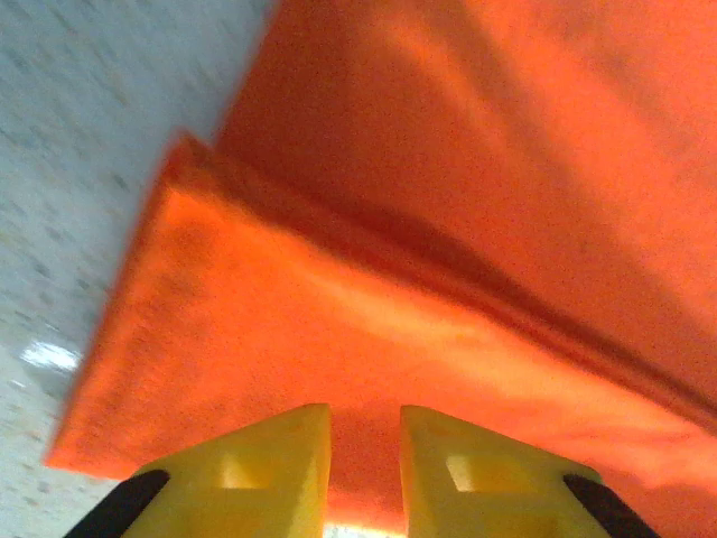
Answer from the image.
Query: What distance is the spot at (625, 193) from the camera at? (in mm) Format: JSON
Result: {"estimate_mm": 164}
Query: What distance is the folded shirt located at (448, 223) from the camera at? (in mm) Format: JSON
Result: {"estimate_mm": 148}
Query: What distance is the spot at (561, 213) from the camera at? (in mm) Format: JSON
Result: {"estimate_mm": 159}
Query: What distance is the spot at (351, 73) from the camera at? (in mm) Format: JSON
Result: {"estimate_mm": 125}
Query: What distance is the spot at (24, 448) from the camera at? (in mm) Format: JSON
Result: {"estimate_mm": 131}
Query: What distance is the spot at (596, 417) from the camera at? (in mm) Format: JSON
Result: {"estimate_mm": 193}
